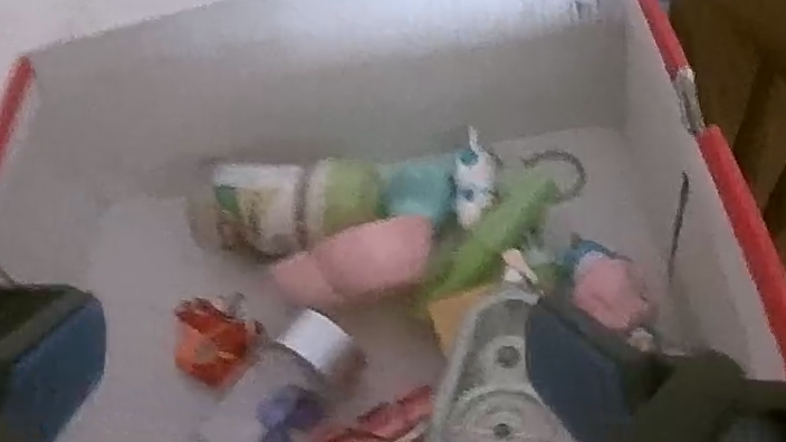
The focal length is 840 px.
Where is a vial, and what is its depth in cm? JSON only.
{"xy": [277, 402], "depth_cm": 29.9}
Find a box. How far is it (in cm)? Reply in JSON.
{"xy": [544, 49], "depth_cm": 34.9}
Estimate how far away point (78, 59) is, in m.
0.353
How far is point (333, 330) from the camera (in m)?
0.294
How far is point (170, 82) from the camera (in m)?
0.361
